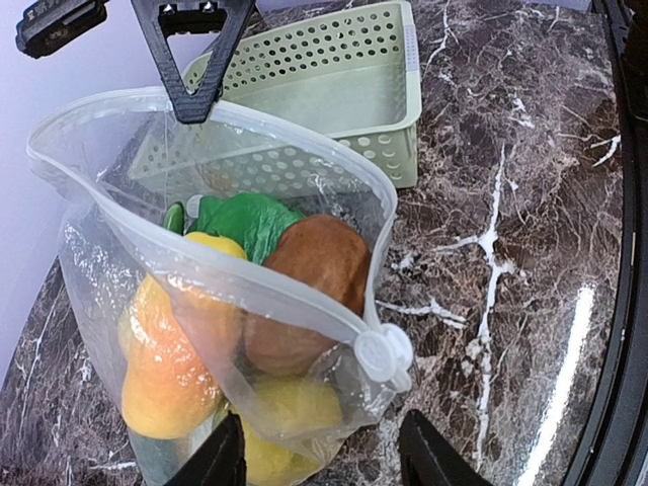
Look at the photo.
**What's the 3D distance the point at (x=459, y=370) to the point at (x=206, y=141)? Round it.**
22 centimeters

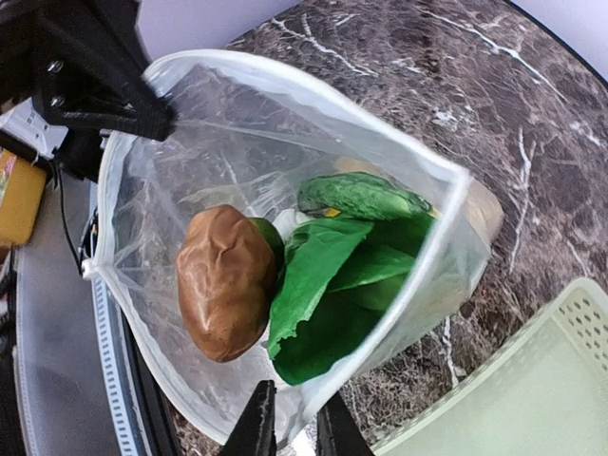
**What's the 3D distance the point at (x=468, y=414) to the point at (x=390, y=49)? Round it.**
46 centimeters

